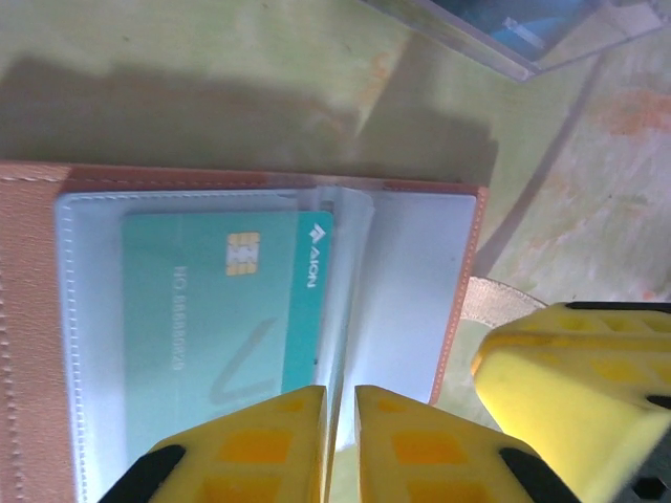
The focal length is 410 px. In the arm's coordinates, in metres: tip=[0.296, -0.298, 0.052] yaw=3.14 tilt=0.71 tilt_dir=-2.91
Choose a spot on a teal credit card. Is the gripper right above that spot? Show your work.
Teal credit card: pixel (224, 288)
Where the gripper would land: (278, 331)
Gap right in the picture ~ -0.014 m
Gap up in the picture ~ 0.017 m
Picture right, in the arm's axes = (cos(yaw), sin(yaw)) = (cos(3.14), sin(3.14)) = (-1.000, 0.002)
Picture up, in the arm's axes = (-sin(yaw), cos(yaw)) = (-0.002, -1.000)
Move = gap right * picture right + gap up * picture up = -0.014 * (-1.000, 0.002) + 0.017 * (-0.002, -1.000) = (0.014, -0.017) m
Goal = tip + move = (0.296, -0.298) + (0.014, -0.017) = (0.310, -0.315) m
Length of the move = sqrt(0.014**2 + (-0.017)**2) = 0.022 m
Lined up (within 0.02 m)? 0.022 >= 0.02, so no
